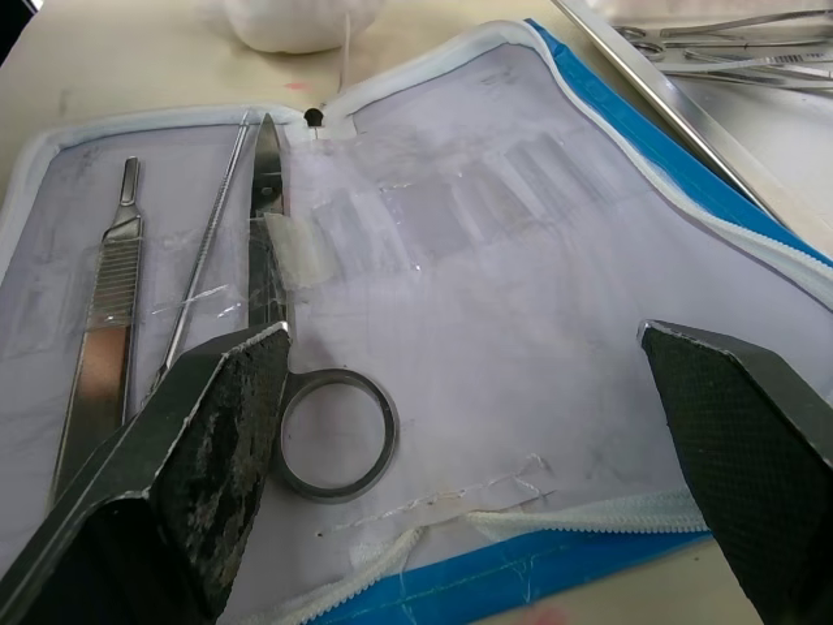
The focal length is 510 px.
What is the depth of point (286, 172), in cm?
14.4
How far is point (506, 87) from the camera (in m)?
0.16
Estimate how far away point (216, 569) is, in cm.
6.2
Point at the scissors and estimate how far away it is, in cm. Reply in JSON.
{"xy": [270, 300], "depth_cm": 11.3}
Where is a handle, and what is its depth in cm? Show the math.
Pixel: (302, 384)
Edges: (330, 503), (343, 370)
Size in pixels = √((343 − 330)² + (503 − 370)²) = 134 px
True size ≈ 2.6 cm
Depth = focal length × true size / size in pixels = 510 × 2.6 / 134 = 9.9 cm
